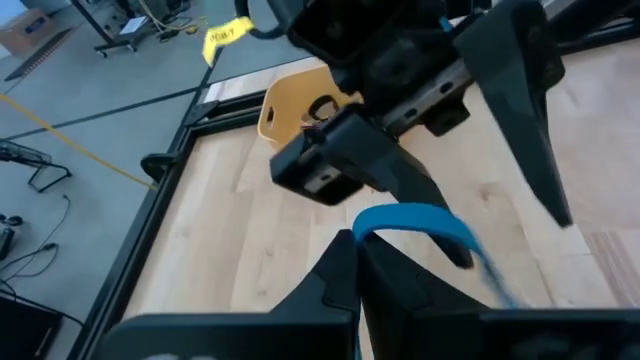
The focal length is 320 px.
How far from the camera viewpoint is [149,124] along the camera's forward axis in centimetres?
254.7

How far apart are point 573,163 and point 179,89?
2.973 meters

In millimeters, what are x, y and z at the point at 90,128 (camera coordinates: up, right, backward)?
(486, -2059, -2845)

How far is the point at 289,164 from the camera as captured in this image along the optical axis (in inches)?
7.00

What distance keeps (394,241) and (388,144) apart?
233 millimetres

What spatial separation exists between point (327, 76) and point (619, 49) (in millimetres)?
397

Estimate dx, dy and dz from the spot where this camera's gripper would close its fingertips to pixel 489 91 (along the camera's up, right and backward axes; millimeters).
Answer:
(55, 55, -16)

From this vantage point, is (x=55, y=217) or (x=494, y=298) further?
(x=55, y=217)

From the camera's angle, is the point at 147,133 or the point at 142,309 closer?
the point at 142,309

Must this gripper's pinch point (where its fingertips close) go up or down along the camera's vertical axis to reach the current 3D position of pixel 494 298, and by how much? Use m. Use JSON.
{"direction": "down", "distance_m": 0.088}

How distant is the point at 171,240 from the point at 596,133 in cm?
56.4

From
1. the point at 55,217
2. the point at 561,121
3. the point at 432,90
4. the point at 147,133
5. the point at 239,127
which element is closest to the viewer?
the point at 432,90

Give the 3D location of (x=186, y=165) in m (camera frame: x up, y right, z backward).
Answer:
(0.032, -0.244, -0.578)

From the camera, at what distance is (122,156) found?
2.373 m

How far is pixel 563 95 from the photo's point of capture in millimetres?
415

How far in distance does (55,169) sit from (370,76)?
3.206 metres

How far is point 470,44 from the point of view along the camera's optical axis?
0.125 meters

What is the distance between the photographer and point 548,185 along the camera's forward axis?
10.9cm

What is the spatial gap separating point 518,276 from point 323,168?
236 mm

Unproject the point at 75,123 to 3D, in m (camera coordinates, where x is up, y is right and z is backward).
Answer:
(0.562, -2.325, -3.015)

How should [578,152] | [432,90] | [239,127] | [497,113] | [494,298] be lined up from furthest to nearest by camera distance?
[239,127] > [578,152] > [494,298] > [432,90] > [497,113]

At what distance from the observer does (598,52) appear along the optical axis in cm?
44.0

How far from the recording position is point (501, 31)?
12.0 centimetres

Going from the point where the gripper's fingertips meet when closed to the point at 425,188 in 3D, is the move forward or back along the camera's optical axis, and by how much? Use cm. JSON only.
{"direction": "forward", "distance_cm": 3.3}

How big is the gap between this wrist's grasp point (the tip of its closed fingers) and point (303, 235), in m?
0.304

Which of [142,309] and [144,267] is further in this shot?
[144,267]

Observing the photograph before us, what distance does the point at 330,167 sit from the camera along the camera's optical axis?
18.9cm
